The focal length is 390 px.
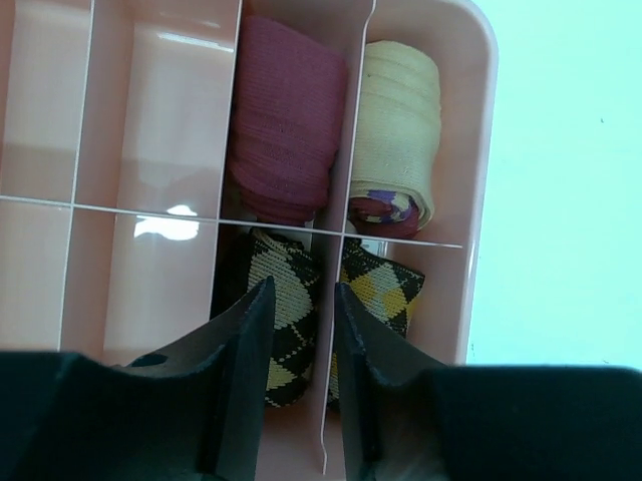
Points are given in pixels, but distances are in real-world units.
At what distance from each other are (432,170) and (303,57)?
9.2cm

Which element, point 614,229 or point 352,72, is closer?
point 352,72

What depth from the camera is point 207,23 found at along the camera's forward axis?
0.220 metres

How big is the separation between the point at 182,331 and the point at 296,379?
85 millimetres

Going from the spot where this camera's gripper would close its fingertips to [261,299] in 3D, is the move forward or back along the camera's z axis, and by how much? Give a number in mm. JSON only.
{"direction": "back", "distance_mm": 29}

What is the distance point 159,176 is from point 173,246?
0.137 feet

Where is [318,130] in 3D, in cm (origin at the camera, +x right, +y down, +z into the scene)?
(-0.1, -5.5, 19.2)

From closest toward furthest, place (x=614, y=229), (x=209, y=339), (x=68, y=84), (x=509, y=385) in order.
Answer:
(x=509, y=385) → (x=209, y=339) → (x=68, y=84) → (x=614, y=229)

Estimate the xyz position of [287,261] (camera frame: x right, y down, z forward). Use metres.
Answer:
(-0.016, 0.009, 0.193)

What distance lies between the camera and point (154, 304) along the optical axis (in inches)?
9.26

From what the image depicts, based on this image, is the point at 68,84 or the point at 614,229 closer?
the point at 68,84

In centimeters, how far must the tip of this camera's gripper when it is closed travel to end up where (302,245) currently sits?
5.9

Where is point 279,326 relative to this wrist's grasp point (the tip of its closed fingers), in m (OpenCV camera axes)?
(-0.014, 0.023, 0.042)

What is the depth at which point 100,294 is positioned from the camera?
0.215 meters

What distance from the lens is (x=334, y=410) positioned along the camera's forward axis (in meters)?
0.211

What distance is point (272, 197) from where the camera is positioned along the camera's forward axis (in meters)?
0.192

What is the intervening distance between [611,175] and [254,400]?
341mm

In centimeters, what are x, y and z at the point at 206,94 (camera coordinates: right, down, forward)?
(-6.8, -8.9, 23.5)

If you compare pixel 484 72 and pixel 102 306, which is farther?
pixel 102 306

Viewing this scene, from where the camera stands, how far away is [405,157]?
198 millimetres

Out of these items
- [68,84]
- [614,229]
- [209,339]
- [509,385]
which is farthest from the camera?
[614,229]

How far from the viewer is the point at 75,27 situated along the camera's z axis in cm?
21.7

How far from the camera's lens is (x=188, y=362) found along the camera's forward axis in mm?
74

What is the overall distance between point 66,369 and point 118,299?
0.723 feet

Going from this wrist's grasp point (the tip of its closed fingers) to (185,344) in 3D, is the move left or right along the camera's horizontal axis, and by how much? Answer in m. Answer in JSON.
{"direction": "left", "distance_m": 0.024}

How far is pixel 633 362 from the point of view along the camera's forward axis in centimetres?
32.7

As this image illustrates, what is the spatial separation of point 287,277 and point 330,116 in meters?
0.082
